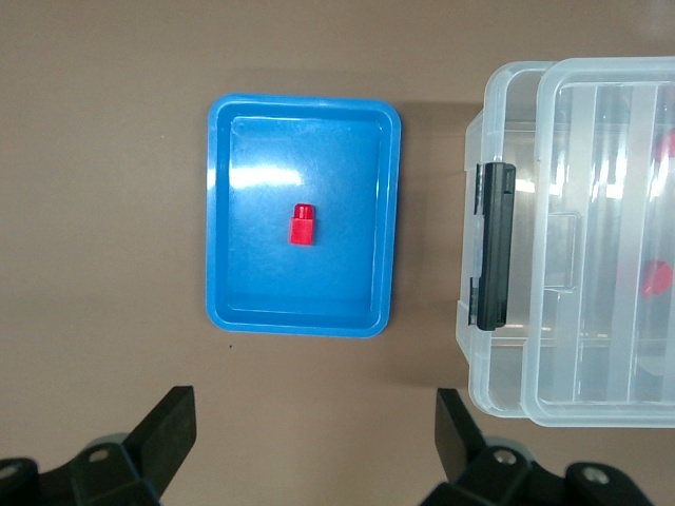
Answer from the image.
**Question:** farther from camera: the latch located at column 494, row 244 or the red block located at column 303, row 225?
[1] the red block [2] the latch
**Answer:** 1

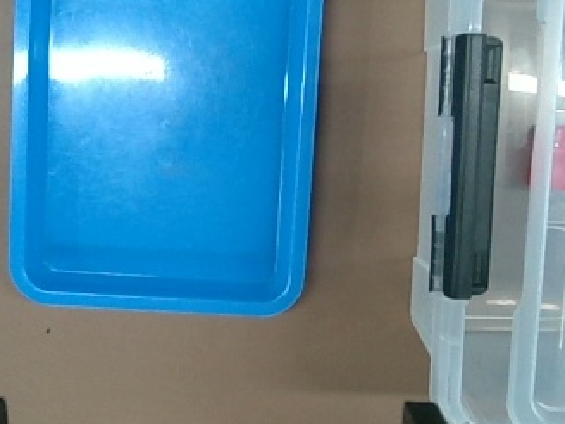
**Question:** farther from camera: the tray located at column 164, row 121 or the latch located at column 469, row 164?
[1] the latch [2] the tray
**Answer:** 2

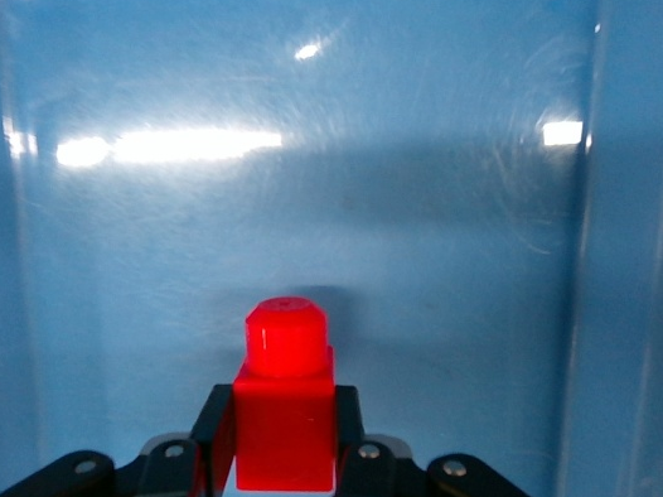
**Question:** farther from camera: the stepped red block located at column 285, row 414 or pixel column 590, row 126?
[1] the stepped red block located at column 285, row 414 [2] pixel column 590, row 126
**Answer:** 2

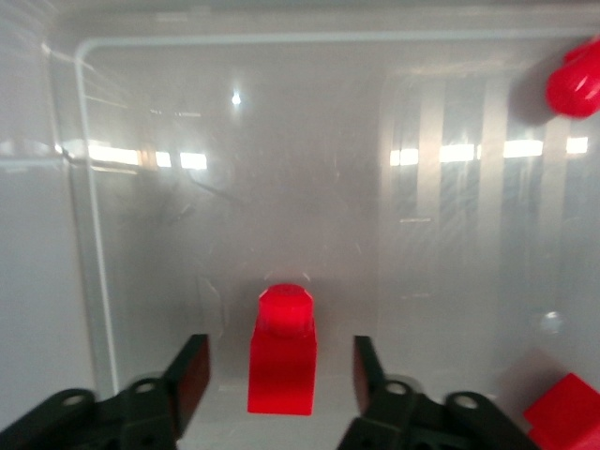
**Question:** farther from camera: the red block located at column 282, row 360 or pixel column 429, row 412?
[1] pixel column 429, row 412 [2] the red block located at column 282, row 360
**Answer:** 2

